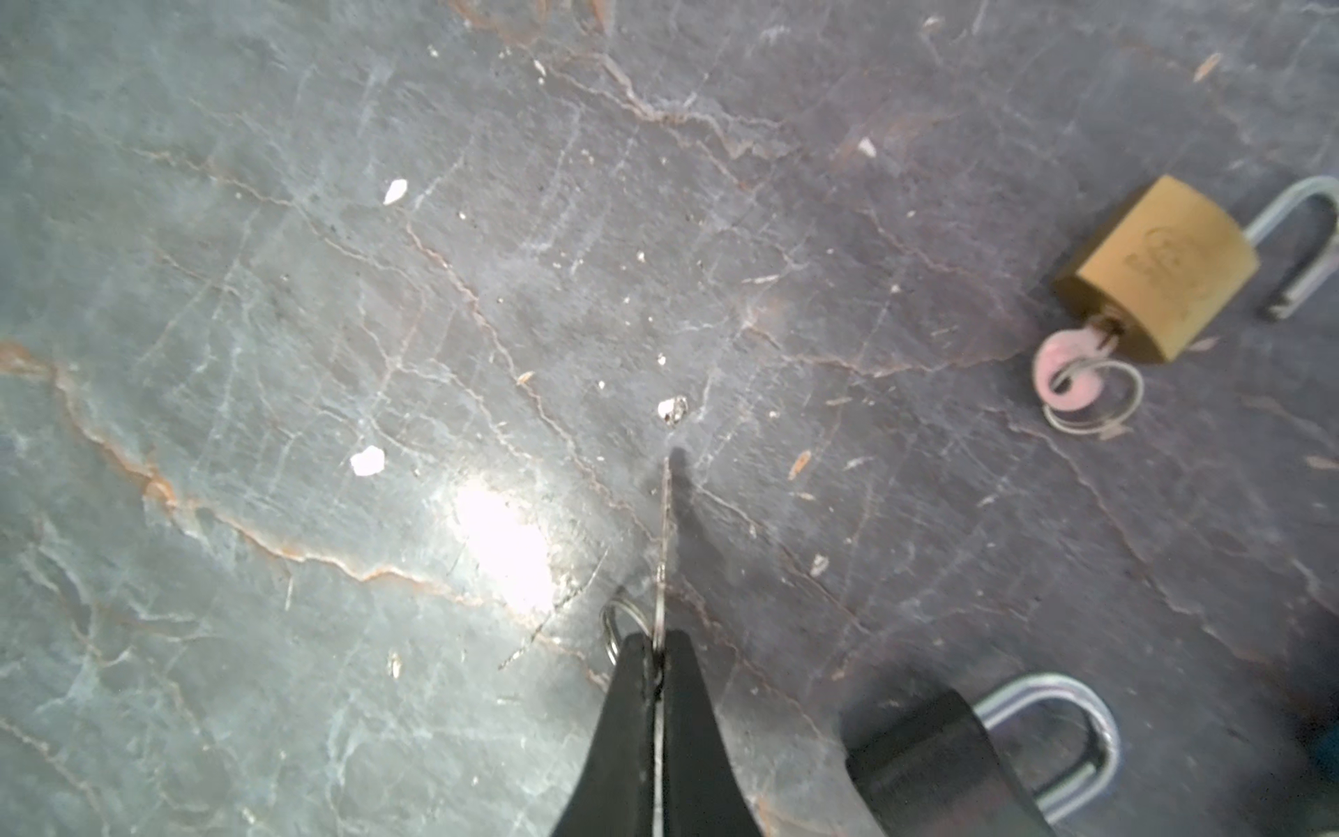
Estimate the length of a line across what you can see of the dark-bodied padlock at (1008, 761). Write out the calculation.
Actual size ~ 5.5 cm
Edges: (860, 793), (1118, 739)
Size in pixels = sqrt((1118 - 860)**2 + (793 - 739)**2) = 264 px
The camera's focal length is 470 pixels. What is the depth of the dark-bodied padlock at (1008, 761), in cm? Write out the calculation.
Distance = focal length * actual size / size in pixels = 470 * 5.5 / 264 = 9.8 cm
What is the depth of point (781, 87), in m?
0.104
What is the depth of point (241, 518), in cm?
11.4
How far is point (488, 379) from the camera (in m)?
0.109
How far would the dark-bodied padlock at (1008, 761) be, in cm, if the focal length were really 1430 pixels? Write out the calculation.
Distance = focal length * actual size / size in pixels = 1430 * 5.5 / 264 = 29.8 cm
